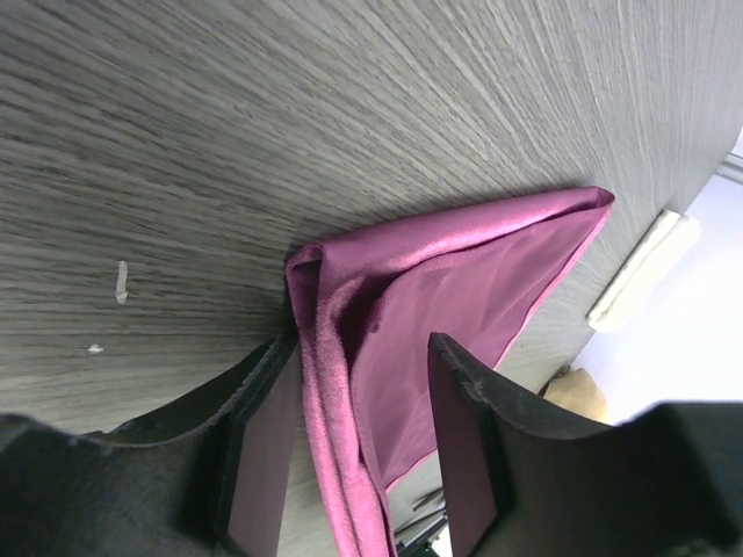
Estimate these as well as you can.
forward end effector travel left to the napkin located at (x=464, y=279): 49mm
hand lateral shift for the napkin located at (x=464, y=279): Right 45mm
